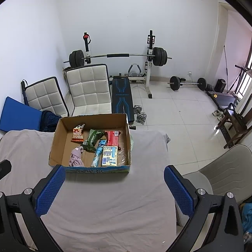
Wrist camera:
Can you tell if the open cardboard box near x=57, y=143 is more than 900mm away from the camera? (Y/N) N
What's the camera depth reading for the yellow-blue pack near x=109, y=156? about 463mm
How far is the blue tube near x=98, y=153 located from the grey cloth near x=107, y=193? about 179mm
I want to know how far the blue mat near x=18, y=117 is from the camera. about 674mm
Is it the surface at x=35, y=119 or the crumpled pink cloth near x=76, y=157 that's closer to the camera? the crumpled pink cloth near x=76, y=157
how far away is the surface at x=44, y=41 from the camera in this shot about 960mm
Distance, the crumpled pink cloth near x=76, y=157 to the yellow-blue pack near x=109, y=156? about 142mm
